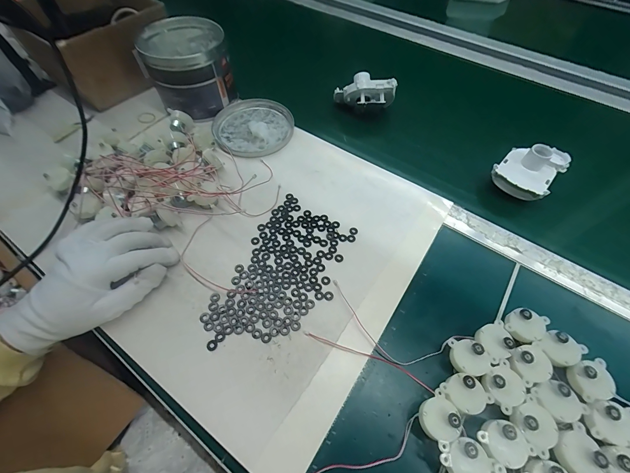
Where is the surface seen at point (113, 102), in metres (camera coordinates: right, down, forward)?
(-0.342, -0.227, 0.478)

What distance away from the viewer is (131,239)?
0.310 meters

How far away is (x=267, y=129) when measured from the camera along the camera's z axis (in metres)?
0.454

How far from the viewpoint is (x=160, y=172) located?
360mm

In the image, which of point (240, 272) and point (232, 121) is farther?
point (232, 121)

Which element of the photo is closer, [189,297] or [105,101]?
[189,297]

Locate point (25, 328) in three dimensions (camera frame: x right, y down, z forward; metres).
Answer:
(-0.271, 0.086, 0.264)

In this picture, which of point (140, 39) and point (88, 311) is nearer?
point (88, 311)

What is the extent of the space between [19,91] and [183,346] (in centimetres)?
52.4

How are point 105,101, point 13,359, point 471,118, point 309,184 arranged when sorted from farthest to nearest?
1. point 471,118
2. point 105,101
3. point 309,184
4. point 13,359

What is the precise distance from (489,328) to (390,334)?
0.096m

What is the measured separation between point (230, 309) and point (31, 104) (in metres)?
0.506

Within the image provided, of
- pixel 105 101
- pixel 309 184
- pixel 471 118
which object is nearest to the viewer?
pixel 309 184

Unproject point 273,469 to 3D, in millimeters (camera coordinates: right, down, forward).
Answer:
(-35, 197, 238)

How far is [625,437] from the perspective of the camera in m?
0.230

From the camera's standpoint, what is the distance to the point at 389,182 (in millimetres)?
411

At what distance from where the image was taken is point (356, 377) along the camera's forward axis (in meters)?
0.276

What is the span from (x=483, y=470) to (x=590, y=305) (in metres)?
0.230

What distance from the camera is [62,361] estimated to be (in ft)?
1.110

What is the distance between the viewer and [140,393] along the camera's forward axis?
1.259 feet

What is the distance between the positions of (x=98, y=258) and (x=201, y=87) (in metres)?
0.289

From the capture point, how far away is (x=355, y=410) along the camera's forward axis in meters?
0.263

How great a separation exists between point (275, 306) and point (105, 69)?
455mm
